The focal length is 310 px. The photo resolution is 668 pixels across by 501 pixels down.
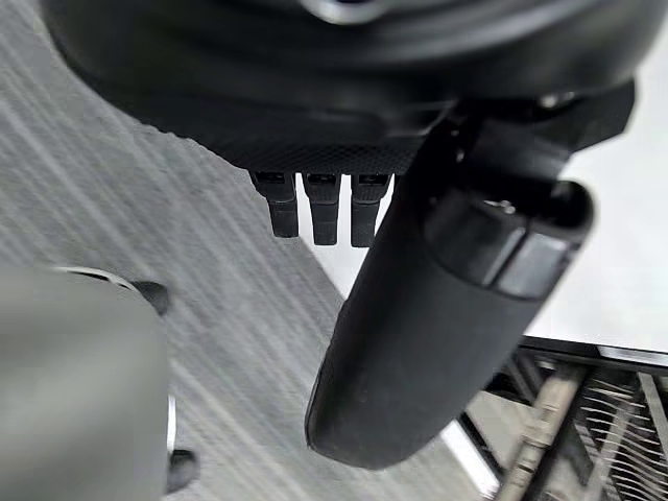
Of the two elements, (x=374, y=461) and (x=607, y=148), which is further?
(x=607, y=148)

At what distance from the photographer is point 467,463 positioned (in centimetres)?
84.4

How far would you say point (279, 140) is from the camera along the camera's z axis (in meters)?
0.063

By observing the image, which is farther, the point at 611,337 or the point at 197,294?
the point at 197,294

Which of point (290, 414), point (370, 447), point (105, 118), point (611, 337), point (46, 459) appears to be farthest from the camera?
point (290, 414)

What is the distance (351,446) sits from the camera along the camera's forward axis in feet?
0.209

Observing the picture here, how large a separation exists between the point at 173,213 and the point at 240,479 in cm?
51.1

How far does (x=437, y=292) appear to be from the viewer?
4.2cm

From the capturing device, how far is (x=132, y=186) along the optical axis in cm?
52.6

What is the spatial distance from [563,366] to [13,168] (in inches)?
31.93

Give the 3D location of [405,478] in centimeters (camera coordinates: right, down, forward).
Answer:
(13.9, 53.6, 77.5)

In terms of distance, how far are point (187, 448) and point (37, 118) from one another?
590mm

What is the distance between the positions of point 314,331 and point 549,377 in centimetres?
43.7

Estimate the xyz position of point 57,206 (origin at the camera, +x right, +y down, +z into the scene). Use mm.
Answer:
(-455, -91, 477)

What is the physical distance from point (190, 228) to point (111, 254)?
0.127 m

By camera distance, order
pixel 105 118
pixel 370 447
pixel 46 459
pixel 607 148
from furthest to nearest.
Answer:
pixel 105 118 → pixel 607 148 → pixel 46 459 → pixel 370 447

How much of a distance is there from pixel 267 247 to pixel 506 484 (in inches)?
20.72

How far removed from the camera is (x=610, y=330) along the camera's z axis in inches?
12.08

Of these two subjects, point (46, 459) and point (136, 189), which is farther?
point (136, 189)

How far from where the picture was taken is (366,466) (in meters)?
0.070

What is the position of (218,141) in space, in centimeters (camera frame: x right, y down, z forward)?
(-2.8, -2.6, 6.6)

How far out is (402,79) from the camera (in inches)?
1.70

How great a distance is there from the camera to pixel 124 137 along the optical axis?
0.524 meters
